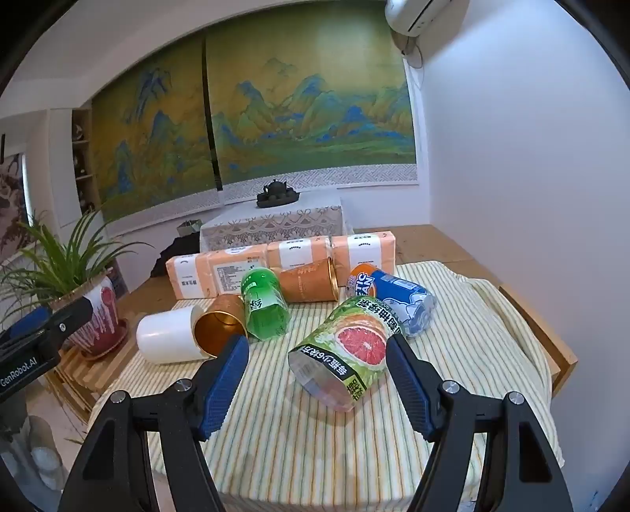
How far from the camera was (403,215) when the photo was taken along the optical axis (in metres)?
1.765

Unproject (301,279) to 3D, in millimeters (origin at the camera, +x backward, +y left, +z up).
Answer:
(-382, 24, -11)

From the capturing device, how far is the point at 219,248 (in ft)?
3.849

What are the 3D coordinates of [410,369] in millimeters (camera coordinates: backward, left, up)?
(-81, -35, -36)

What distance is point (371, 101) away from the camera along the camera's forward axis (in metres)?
1.390

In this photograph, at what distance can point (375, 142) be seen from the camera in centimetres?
153.6

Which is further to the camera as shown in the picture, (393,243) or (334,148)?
(334,148)

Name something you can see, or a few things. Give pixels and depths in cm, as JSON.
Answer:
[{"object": "white cup", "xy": [169, 335], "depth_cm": 26.4}, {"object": "grapefruit cup", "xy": [349, 347], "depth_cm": 19.8}]

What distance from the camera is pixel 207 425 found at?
6.0 cm

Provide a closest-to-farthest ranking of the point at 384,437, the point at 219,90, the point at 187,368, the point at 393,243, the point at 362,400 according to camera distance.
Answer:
the point at 384,437 → the point at 362,400 → the point at 187,368 → the point at 393,243 → the point at 219,90

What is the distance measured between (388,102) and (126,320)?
190.4cm

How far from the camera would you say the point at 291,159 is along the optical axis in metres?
1.619

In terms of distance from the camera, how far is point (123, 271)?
6.645ft

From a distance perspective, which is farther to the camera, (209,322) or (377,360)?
(209,322)

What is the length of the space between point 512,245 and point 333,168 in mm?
1279

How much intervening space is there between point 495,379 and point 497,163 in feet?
3.488

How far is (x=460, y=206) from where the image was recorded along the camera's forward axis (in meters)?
1.255

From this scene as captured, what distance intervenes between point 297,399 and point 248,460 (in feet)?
0.290
